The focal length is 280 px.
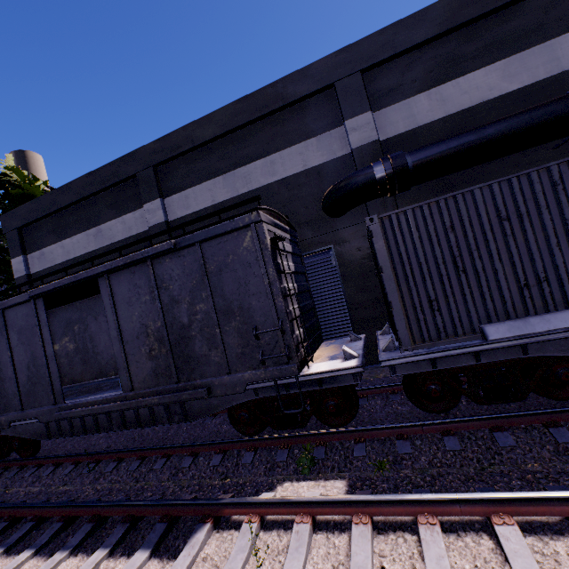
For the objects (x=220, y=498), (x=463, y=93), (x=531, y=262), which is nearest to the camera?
(x=220, y=498)

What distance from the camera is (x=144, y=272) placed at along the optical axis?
21.8 feet

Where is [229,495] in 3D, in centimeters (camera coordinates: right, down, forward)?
(-91, 352, 474)

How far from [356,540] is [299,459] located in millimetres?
1935

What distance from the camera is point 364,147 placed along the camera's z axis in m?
9.80

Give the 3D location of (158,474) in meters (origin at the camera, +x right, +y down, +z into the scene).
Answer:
(-2.79, 4.21, 6.31)

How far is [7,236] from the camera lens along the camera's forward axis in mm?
15188

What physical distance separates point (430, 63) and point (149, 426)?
44.7 feet

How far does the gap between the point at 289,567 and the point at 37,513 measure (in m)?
5.46

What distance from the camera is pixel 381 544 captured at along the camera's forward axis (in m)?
3.32

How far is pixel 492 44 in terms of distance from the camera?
882 centimetres

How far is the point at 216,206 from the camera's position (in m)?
11.8

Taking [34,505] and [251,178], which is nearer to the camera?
[34,505]

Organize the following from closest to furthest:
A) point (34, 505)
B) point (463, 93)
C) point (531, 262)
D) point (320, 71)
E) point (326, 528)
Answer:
point (326, 528), point (531, 262), point (34, 505), point (463, 93), point (320, 71)

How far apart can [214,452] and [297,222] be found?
7.79 m

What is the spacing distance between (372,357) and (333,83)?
9821 millimetres

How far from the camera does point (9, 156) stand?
759 inches

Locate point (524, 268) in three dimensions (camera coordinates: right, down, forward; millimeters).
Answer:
(4050, -263, 4809)

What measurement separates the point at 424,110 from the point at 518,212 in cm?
652

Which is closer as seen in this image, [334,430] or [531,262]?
[531,262]

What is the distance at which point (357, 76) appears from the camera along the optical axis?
386 inches

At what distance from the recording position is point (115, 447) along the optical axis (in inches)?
324

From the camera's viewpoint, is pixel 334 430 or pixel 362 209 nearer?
pixel 334 430
